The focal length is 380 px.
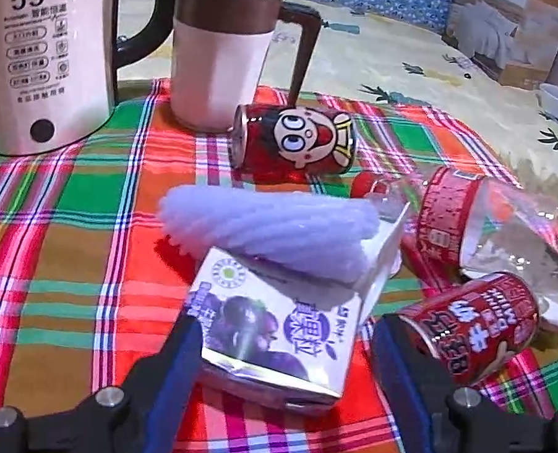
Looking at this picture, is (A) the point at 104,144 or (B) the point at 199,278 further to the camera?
(A) the point at 104,144

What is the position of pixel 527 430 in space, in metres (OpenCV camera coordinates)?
(0.055, 0.046, 0.062)

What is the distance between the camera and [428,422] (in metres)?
0.07

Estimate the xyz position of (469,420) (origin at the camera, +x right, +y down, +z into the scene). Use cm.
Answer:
(4.0, 4.1, 6.5)

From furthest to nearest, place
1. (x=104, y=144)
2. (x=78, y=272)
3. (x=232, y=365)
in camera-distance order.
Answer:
(x=104, y=144), (x=78, y=272), (x=232, y=365)

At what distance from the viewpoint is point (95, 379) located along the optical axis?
0.15 meters

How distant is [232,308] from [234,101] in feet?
0.66

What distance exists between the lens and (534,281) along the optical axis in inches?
7.13

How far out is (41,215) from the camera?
0.21 metres

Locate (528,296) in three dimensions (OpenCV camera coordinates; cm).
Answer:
(13.1, 3.7, 16.7)

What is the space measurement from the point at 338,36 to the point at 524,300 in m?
1.02

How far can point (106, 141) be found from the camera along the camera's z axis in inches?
10.86

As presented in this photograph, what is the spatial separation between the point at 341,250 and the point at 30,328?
151 millimetres

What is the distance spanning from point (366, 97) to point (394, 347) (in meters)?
0.63

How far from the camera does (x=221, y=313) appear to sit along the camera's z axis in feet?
0.48

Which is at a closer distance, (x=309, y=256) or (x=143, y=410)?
(x=143, y=410)

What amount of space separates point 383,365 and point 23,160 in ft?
0.93

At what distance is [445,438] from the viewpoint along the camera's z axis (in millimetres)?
64

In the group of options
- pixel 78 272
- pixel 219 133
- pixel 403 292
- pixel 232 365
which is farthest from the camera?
pixel 219 133

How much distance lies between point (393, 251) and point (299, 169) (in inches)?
4.47

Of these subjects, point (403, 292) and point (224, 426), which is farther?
point (403, 292)

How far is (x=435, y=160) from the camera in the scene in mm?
358

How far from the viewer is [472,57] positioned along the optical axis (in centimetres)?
121.9
